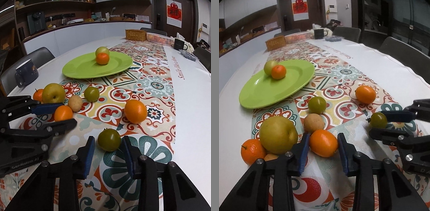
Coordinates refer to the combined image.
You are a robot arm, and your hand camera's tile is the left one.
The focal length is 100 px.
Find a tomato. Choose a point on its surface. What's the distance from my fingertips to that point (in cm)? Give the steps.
Where the fingertips would meet: at (109, 139), depth: about 12.9 cm
Tomato: at (109, 142), depth: about 10.9 cm
Forward = object depth - fingertip depth = 10.9 - 12.9 = -2.0 cm
Right of the fingertips: about 0.0 cm
Down from the fingertips: about -0.2 cm
Distance = sqrt(forward^2 + right^2 + down^2) = sqrt((-2.0)^2 + 0.0^2 + (-0.2)^2) = 2.0 cm
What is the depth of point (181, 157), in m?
0.10
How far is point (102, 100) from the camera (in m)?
0.19
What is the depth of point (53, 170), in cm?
6.2
